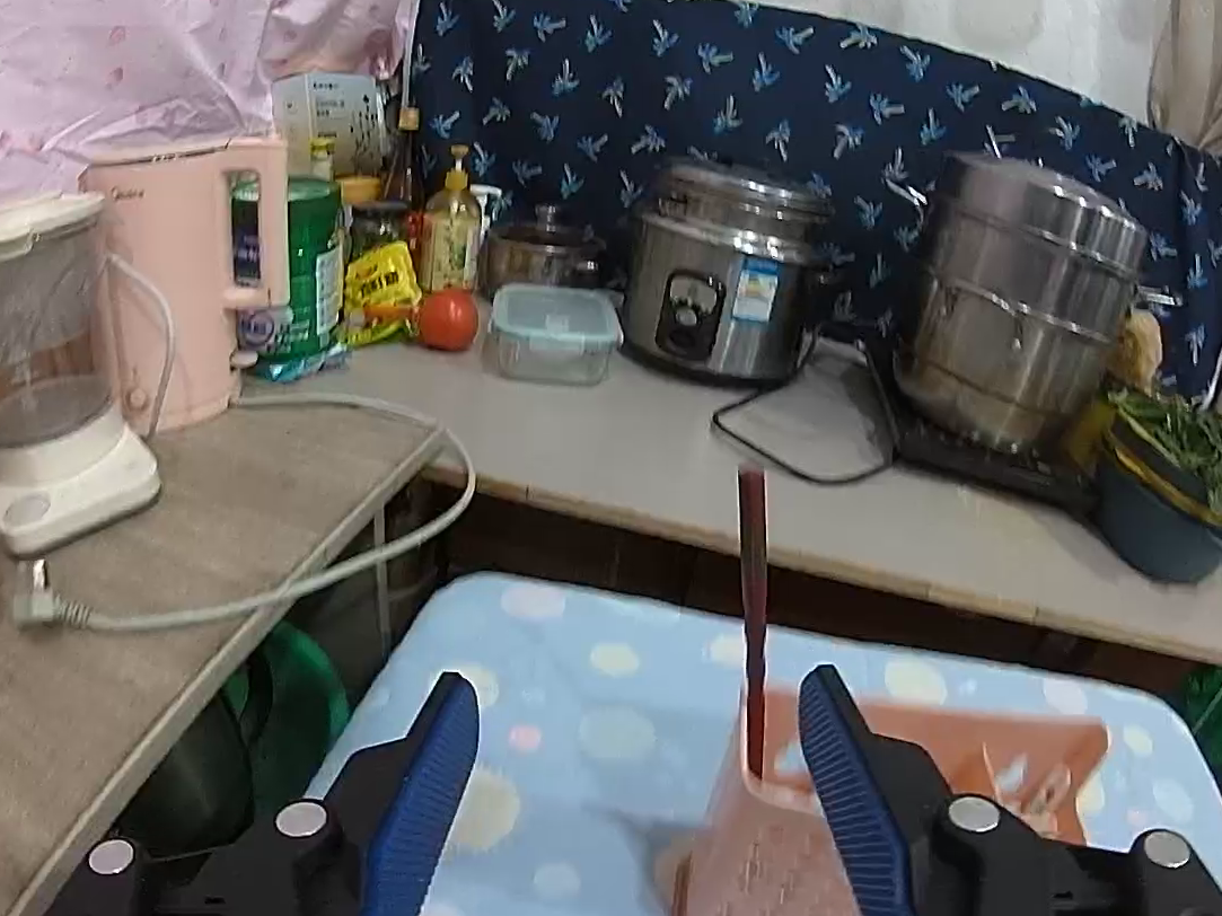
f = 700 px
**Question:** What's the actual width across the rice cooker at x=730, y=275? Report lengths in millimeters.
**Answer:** 238 mm

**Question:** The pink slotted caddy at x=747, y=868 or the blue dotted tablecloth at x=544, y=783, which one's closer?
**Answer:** the pink slotted caddy

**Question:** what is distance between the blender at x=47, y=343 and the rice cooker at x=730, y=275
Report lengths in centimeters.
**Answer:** 68.3 cm

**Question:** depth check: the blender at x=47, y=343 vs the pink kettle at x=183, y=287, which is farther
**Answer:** the pink kettle

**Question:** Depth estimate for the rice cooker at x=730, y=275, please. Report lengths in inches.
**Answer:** 30.0 in

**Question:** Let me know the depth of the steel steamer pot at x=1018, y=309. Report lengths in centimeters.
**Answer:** 62.8 cm

